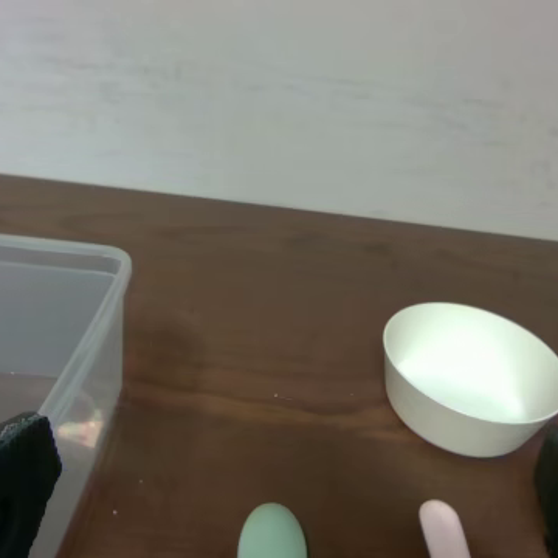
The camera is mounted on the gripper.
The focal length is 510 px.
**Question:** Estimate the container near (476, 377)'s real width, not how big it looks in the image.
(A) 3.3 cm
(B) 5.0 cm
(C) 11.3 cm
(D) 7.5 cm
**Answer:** C

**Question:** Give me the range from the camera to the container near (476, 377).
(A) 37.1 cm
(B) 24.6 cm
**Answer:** A

